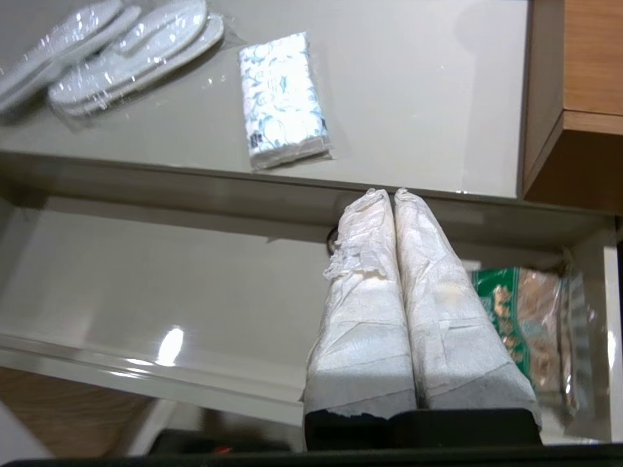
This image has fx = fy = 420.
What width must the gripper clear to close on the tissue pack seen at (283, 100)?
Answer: Roughly 9.8 cm.
